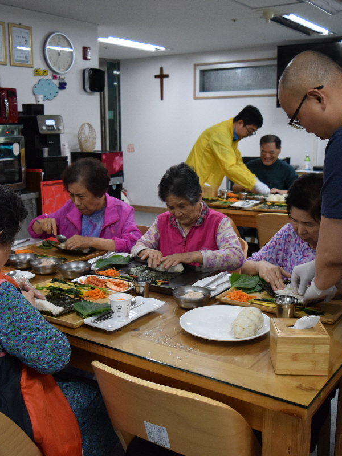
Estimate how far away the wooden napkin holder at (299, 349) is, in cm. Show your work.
Opposite edges: (269, 344), (330, 344)
Physical size ≈ 15.8 cm
Size in pixels = 330 - 269 = 61 px
Focal length ≈ 480 px
Depth = focal length × physical size / size in pixels = 480 × 15.8 / 61 = 124.3 cm
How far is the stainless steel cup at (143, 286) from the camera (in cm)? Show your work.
Opposite edges: (142, 276), (142, 296)
Physical size ≈ 8.0 cm
Size in pixels = 296 - 276 = 20 px
Depth = focal length × physical size / size in pixels = 480 × 8.0 / 20 = 192.0 cm
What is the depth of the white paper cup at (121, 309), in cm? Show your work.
Opposite edges: (120, 292), (120, 321)
Physical size ≈ 9.8 cm
Size in pixels = 321 - 292 = 29 px
Depth = focal length × physical size / size in pixels = 480 × 9.8 / 29 = 162.2 cm
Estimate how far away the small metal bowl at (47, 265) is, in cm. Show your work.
Opposite edges: (29, 264), (61, 260)
Physical size ≈ 15.1 cm
Size in pixels = √((61 - 29)² + (264 - 260)²) = 32 px
Depth = focal length × physical size / size in pixels = 480 × 15.1 / 32 = 226.5 cm
